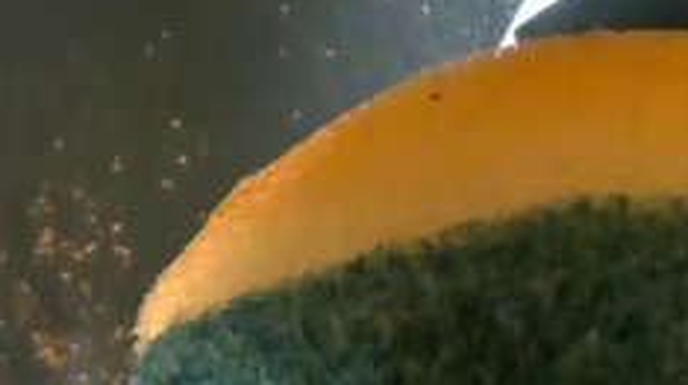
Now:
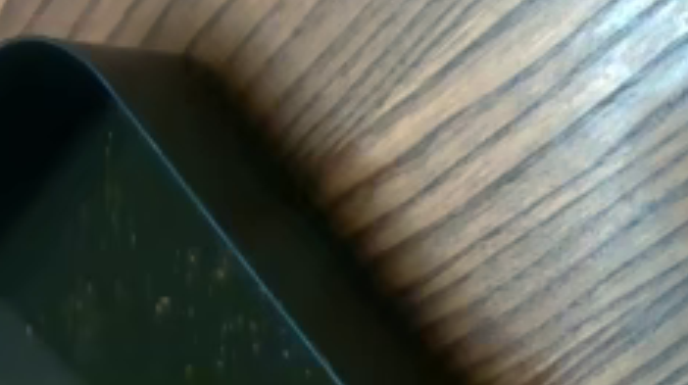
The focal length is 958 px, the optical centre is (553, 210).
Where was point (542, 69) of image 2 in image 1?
out of view
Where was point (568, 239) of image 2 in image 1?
out of view
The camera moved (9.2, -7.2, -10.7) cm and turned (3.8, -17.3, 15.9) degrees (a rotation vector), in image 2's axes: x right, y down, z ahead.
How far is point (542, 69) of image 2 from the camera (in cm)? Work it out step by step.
Same point in image 1: out of view, so can't triangulate
Depth by eye ≈ 21.2 cm
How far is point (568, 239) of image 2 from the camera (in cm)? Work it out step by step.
Same point in image 1: out of view, so can't triangulate
Depth by eye ≈ 21.9 cm
